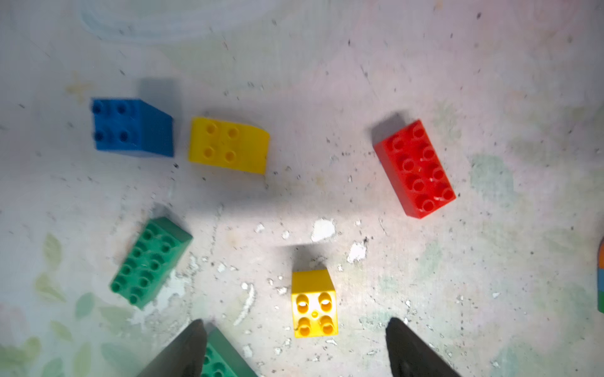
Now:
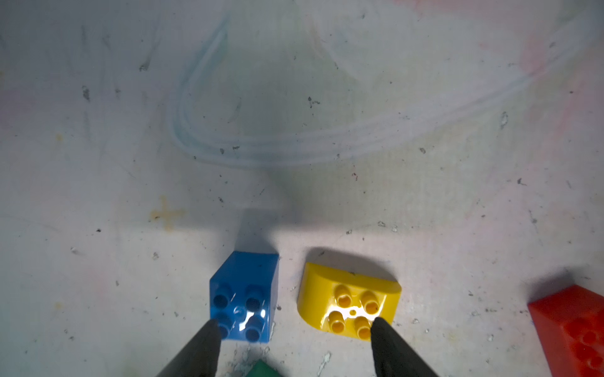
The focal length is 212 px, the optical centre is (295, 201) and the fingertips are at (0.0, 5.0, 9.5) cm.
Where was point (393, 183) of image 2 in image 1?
[255, 49]
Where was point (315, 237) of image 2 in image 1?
[200, 100]
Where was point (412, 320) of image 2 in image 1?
[285, 167]
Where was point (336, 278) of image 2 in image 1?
[209, 119]
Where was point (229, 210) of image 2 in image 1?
[128, 80]
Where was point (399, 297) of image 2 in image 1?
[269, 144]
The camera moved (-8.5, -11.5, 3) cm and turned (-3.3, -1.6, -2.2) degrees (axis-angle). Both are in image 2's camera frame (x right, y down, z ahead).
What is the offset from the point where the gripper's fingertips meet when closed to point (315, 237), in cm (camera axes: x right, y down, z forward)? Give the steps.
In image 1: (200, 100)
Lens distortion: small
With the camera's turn undone = (200, 100) rotated by (3.3, 1.6, 2.2) degrees = (209, 82)
Parallax in y = 82 - 237 = -155 px
Pixels from centre = 82 - 201 = -119 px
Depth = (focal length × move down - pixels from centre × move ahead) / parallax = (212 × (-11.5) - (-119) × 3) / (-155) = (-2438 - (-357)) / (-155) = -2081 / (-155) = 13.4 cm
Right of the camera = (x - centre x) × depth / focal length = (315 - 295) × 13.4 / 212 = 1.3 cm
Down from the camera = (y - centre y) × depth / focal length = (237 - 201) × 13.4 / 212 = 2.3 cm
From the fingertips = (right, down, depth) - fingertips = (1.3, 2.3, 13.4) - (0.0, 5.0, 9.5) = (1.3, -2.7, 3.9) cm
Between the fingers? no
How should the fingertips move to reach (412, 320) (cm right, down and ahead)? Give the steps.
In image 1: (285, 167)
Lens distortion: small
With the camera's turn undone = (285, 167) rotated by (3.3, 1.6, 2.2) degrees = (292, 154)
Parallax in y = 154 - 320 = -166 px
Pixels from centre = 154 - 201 = -47 px
Depth = (focal length × move down - pixels from centre × move ahead) / parallax = (212 × (-11.5) - (-47) × 3) / (-166) = (-2438 - (-141)) / (-166) = -2297 / (-166) = 13.8 cm
Right of the camera ≈ 7.6 cm
Down from the camera ≈ 7.2 cm
From the fingertips = (right, down, depth) - fingertips = (7.6, 7.2, 13.8) - (0.0, 5.0, 9.5) = (7.6, 2.2, 4.3) cm
Between the fingers? no
